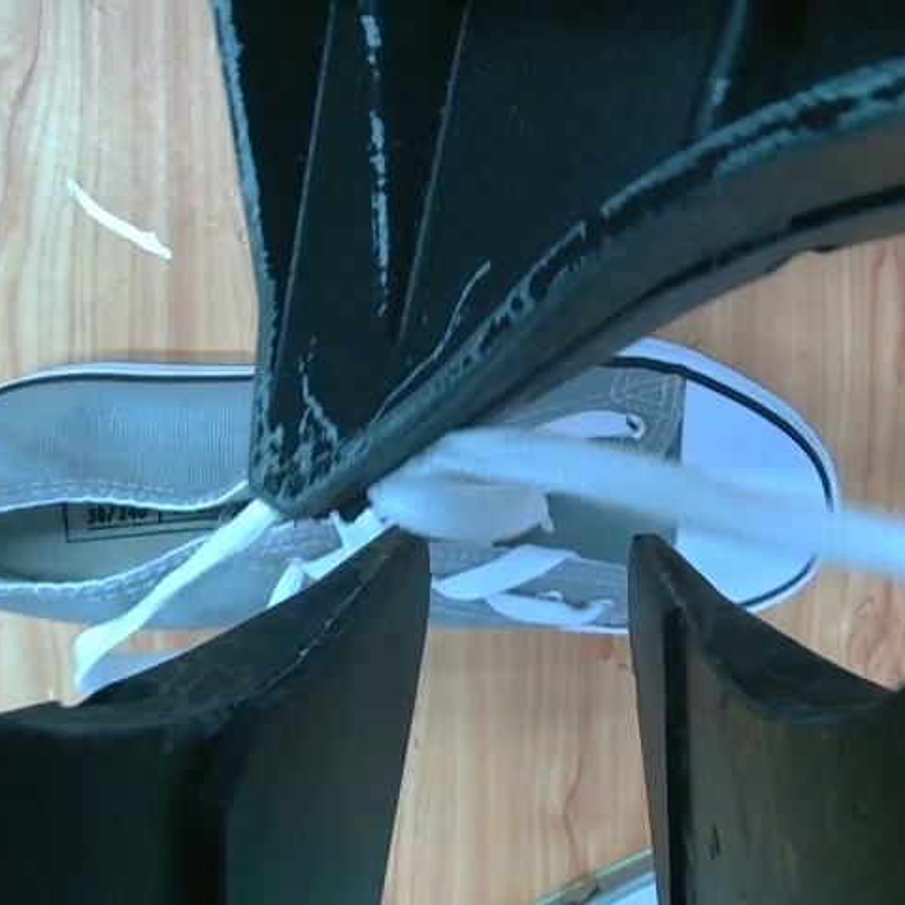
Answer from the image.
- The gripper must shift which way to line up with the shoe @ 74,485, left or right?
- Easy: left.
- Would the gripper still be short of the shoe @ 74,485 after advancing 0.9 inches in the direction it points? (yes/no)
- yes
